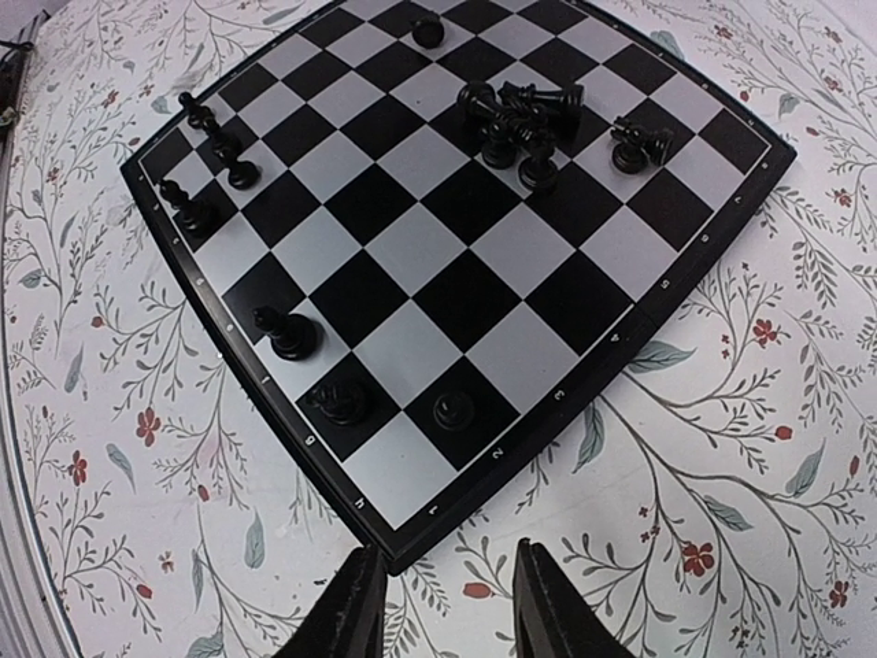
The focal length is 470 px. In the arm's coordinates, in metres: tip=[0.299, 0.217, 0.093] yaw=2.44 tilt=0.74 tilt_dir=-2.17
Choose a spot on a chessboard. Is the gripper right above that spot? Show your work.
Chessboard: at (458, 305)
Going straight down, the gripper lands at: (465, 523)
Offset right in the picture ≈ 0.000 m
Offset up in the picture ≈ 0.084 m
Picture right, in the arm's axes = (cos(yaw), sin(yaw)) = (cos(2.44), sin(2.44)) = (-0.764, 0.645)
Picture up, in the arm's axes = (-sin(yaw), cos(yaw)) = (-0.645, -0.764)
Move = offset right × picture right + offset up × picture up = 0.000 × (-0.764, 0.645) + 0.084 × (-0.645, -0.764) = (-0.054, -0.064) m
Target = tip + move = (0.299, 0.217) + (-0.054, -0.064) = (0.245, 0.153) m
Length of the move = √((-0.054)² + (-0.064)²) = 0.084 m
Lined up (within 0.02 m)? 0.084 ≥ 0.02, so no
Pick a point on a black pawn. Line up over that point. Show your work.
Black pawn: at (291, 332)
Going straight down, the gripper lands at: (465, 523)
Offset right in the picture ≈ -0.066 m
Offset up in the picture ≈ 0.073 m
Picture right, in the arm's axes = (cos(yaw), sin(yaw)) = (cos(2.44), sin(2.44)) = (-0.764, 0.645)
Picture up, in the arm's axes = (-sin(yaw), cos(yaw)) = (-0.645, -0.764)
Move = offset right × picture right + offset up × picture up = -0.066 × (-0.764, 0.645) + 0.073 × (-0.645, -0.764) = (0.003, -0.098) m
Target = tip + move = (0.299, 0.217) + (0.003, -0.098) = (0.302, 0.119) m
Length of the move = √(0.003² + (-0.098)²) = 0.098 m
Lined up before the move (within 0.02 m)? 0.098 ≥ 0.02, so no
